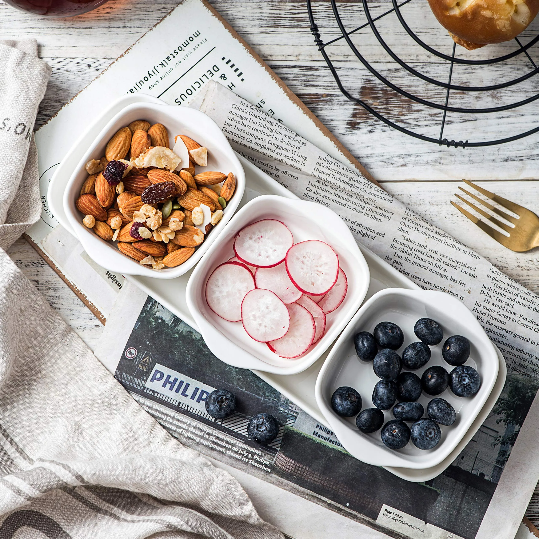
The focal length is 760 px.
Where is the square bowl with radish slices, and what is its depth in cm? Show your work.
Location: (278, 285)
Opposite edges: (215, 354), (339, 217)
Span in the image = √((339 − 215)² + (354 − 217)²) = 185 px
Real span ≈ 10.9 cm
Distance = focal length × real span / span in the image = 760 × 10.9 / 185 = 44.8 cm
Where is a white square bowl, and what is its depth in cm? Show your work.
Location: (302, 230)
Opposite edges: (216, 354), (336, 214)
Span in the image = √((336 − 216)² + (354 − 214)²) = 184 px
Real span ≈ 10.7 cm
Distance = focal length × real span / span in the image = 760 × 10.7 / 184 = 44.2 cm
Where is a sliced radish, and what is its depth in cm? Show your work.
Location: (263, 243)
Opposite edges: (234, 252), (291, 234)
Span in the image = √((291 − 234)² + (252 − 234)²) = 60 px
Real span ≈ 3.6 cm
Distance = focal length × real span / span in the image = 760 × 3.6 / 60 = 45.6 cm
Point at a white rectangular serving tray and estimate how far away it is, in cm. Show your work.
Location: (307, 376)
Opposite edges: (58, 169), (475, 431)
Span in the image = √((475 − 58)² + (431 − 169)²) = 492 px
Real span ≈ 29.7 cm
Distance = focal length × real span / span in the image = 760 × 29.7 / 492 = 45.9 cm
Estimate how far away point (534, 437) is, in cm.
46.5
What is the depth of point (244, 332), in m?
0.453
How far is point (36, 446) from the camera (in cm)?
48.0
